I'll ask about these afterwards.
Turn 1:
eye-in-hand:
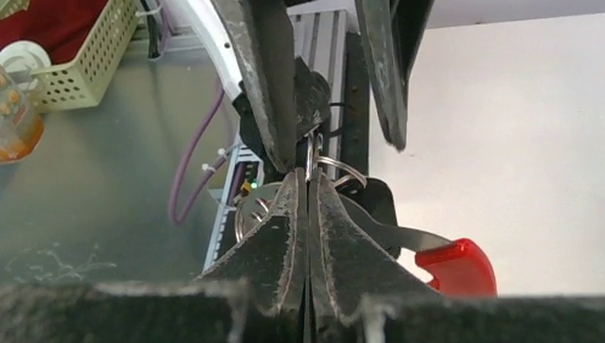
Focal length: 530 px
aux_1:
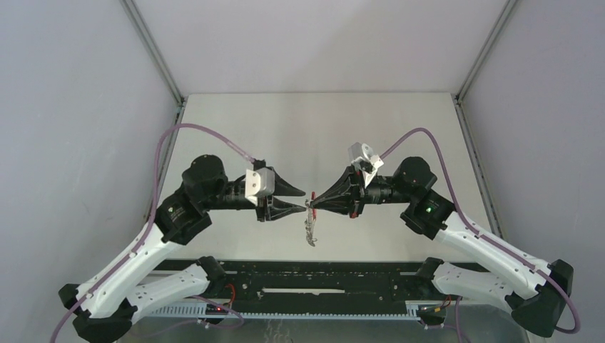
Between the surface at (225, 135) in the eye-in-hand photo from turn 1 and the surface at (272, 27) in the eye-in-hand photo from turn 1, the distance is 50.7 centimeters.
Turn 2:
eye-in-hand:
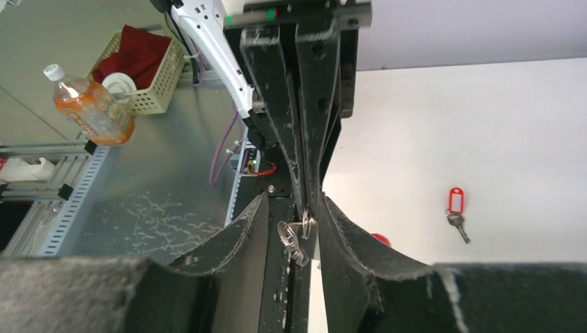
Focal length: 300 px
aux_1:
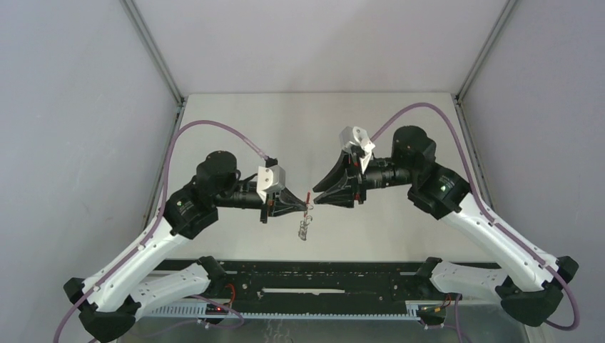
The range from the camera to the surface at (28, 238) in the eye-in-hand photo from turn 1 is 61.7 centimeters.
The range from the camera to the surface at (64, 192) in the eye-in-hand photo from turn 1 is 65.4 centimeters.
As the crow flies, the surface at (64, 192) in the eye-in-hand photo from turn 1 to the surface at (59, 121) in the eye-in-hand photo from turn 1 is 14.4 centimeters.
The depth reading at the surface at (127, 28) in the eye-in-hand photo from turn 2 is 81.8 centimeters.
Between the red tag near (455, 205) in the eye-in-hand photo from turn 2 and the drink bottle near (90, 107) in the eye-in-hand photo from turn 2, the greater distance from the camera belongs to the drink bottle.
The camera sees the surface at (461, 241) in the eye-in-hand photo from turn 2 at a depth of 48.1 centimeters.
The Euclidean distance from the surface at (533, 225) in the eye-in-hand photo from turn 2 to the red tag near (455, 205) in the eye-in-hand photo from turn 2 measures 11.9 centimeters.
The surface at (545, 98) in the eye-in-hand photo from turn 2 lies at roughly 60.7 centimeters from the camera.
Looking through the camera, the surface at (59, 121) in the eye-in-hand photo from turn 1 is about 74.7 centimeters away.
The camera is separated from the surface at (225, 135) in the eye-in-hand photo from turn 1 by 66.3 centimeters.
